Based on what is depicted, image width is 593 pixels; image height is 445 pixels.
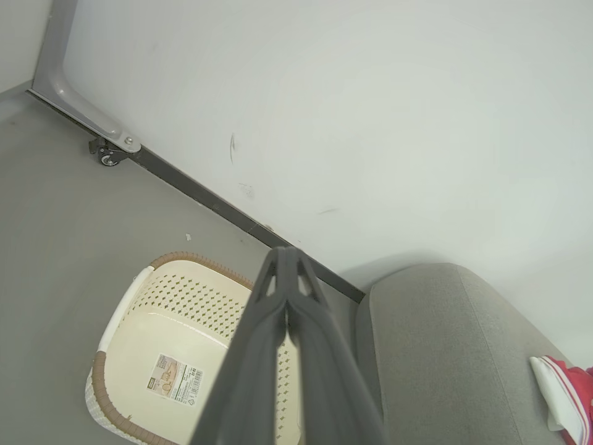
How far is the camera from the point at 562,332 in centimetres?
94.1

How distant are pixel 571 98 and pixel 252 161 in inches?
22.56

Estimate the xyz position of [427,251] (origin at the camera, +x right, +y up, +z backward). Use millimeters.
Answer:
(326, -72, -759)

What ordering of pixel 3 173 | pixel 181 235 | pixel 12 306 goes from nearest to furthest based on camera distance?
1. pixel 12 306
2. pixel 3 173
3. pixel 181 235

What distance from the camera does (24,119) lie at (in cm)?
52.4

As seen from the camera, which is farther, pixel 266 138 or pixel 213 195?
pixel 213 195

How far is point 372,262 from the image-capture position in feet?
2.664

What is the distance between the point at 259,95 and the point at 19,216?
43.0 cm

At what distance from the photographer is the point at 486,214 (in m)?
0.666

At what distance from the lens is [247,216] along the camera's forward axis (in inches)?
29.18

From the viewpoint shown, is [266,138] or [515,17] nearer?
[515,17]

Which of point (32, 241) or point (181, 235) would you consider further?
point (181, 235)

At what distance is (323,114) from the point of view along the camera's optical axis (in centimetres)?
55.3

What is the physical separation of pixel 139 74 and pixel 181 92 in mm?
77

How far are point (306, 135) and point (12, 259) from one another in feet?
1.666

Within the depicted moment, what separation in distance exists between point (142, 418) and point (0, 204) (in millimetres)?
381

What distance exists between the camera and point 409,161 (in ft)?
1.966

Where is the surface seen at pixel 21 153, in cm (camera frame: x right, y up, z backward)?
(-46.9, 11.8, -49.2)

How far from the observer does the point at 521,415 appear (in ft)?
1.498

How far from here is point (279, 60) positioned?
0.497 m

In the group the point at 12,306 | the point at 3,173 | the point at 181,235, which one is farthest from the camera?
the point at 181,235

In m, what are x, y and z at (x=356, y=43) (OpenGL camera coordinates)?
(0.095, 0.282, -0.470)

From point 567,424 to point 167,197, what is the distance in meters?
0.802
